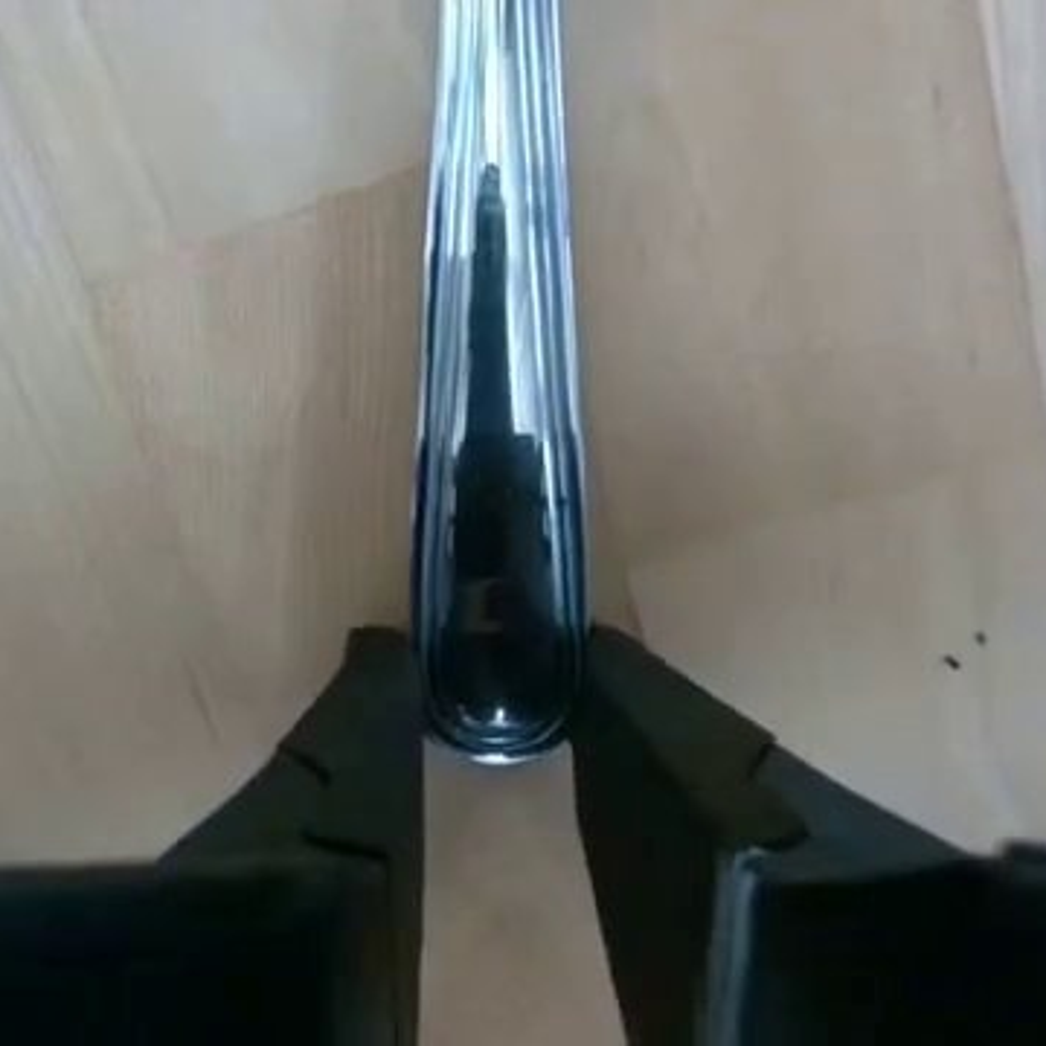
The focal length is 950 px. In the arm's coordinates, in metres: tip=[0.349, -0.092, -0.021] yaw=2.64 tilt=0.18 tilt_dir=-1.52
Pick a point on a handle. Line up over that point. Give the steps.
Handle: pixel (492, 684)
Going straight down, the gripper lands at: (496, 677)
Error right in the picture: about -0.001 m
Error up in the picture: about 0.005 m
Picture right, in the arm's axes = (cos(yaw), sin(yaw)) = (cos(2.64), sin(2.64)) = (-0.877, 0.481)
Picture up, in the arm's axes = (-sin(yaw), cos(yaw)) = (-0.481, -0.877)
Move = error right * picture right + error up * picture up = -0.001 * (-0.877, 0.481) + 0.005 * (-0.481, -0.877) = (-0.002, -0.005) m
Goal = tip + move = (0.349, -0.092) + (-0.002, -0.005) = (0.347, -0.097) m
Distance to move = sqrt((-0.002)^2 + (-0.005)^2) = 0.005 m
Lined up before the move (within 0.02 m)? 0.005 < 0.02, so yes
